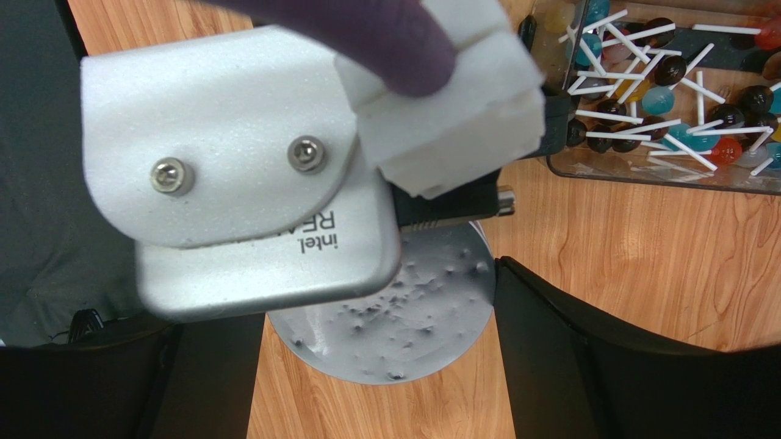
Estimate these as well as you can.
depth from camera for the purple scoop
Report lengths in cm. Format: JSON
Answer:
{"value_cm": 3.3}
